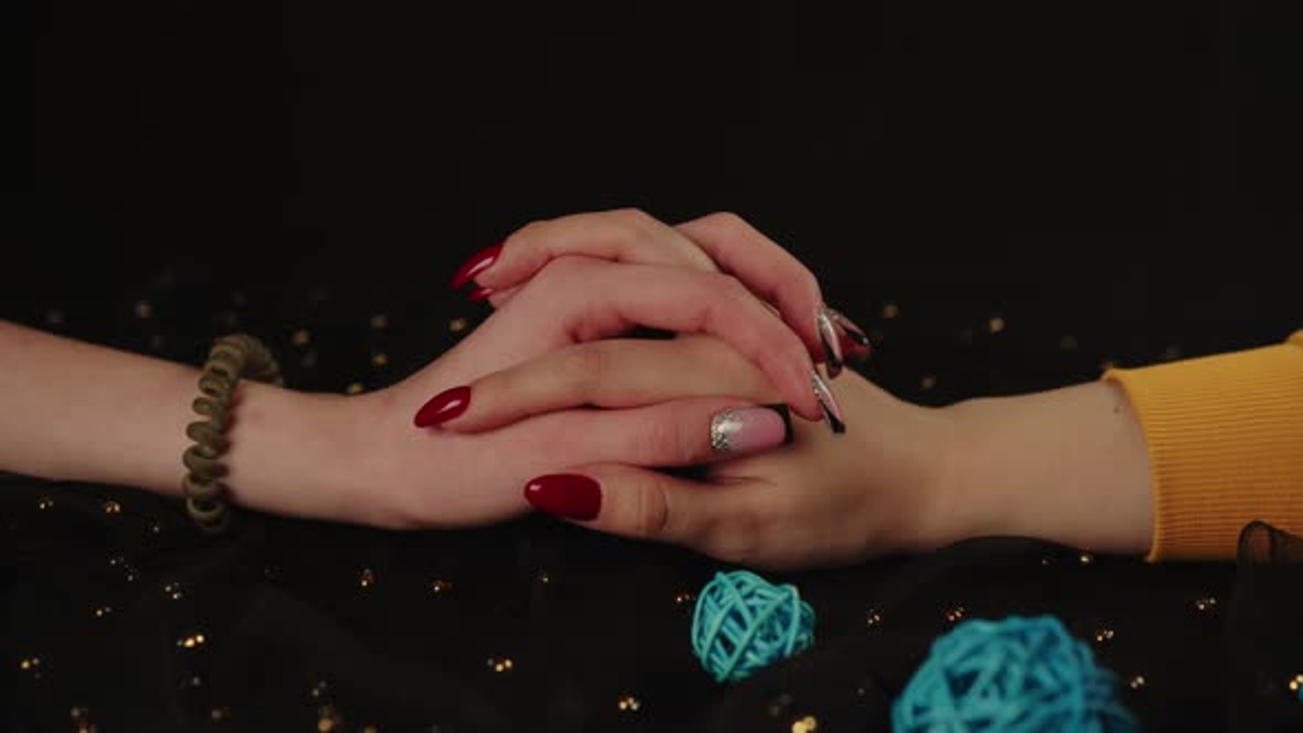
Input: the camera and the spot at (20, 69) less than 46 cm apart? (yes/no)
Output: No.
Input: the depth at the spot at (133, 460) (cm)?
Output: 70.2 cm.
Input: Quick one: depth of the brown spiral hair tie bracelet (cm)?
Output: 70.0 cm.
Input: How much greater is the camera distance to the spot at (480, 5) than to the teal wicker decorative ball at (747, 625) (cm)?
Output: 34.4 cm.
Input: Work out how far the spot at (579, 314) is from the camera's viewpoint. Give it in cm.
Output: 72.1 cm.
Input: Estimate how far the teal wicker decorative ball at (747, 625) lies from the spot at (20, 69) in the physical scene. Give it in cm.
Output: 45.9 cm.
